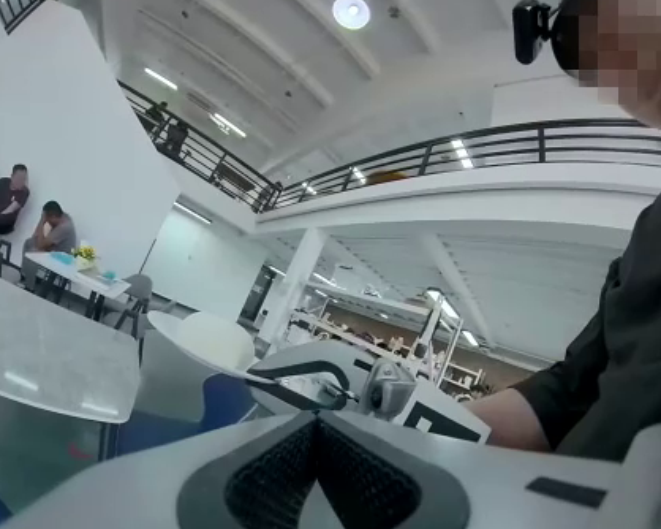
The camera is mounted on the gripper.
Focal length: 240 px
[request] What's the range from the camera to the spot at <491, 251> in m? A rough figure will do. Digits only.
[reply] 2.6
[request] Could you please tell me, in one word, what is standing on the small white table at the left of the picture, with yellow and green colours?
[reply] Flowers
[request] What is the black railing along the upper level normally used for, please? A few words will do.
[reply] Stopping people from falling
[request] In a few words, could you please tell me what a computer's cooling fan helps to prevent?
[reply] Overheating of its components
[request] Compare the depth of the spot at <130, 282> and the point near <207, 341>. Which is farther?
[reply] spot at <130, 282>
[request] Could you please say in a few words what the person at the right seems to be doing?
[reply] Working with the gripper equipment
